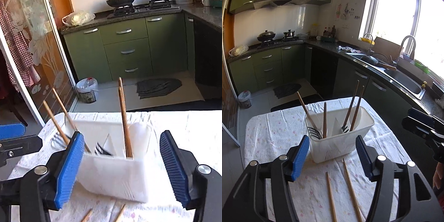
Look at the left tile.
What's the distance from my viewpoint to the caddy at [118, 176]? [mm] Roughly 238 mm.
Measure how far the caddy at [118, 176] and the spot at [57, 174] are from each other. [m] They're about 0.172 m apart.
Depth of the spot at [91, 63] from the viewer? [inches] Close to 74.1 in.
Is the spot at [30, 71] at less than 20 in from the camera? no
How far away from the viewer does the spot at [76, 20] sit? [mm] The depth is 1636 mm.
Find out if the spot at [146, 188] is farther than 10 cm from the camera yes
